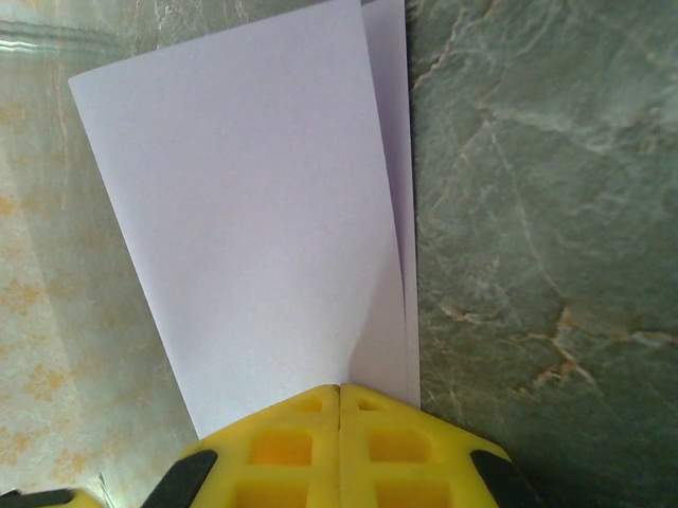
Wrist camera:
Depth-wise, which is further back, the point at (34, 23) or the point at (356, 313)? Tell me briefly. The point at (34, 23), by depth.
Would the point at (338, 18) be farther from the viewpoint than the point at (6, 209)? no
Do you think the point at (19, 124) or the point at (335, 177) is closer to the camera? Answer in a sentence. It looks like the point at (335, 177) is nearer.
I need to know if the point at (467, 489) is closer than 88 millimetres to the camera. yes
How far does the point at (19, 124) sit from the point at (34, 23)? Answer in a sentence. The distance is about 210 millimetres.
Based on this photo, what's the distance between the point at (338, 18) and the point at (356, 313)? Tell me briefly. About 50 millimetres, straight-line.
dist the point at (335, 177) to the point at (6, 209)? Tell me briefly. Straight line: 760 millimetres.
